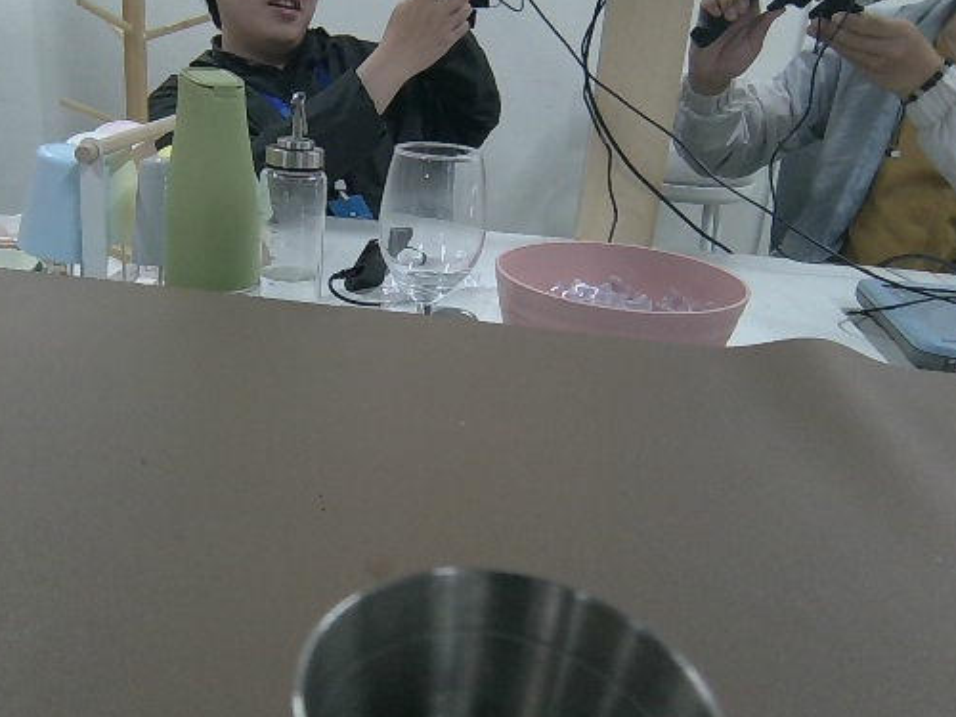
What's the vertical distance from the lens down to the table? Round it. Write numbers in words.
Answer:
nineteen centimetres
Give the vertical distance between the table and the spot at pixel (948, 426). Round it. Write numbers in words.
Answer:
zero centimetres
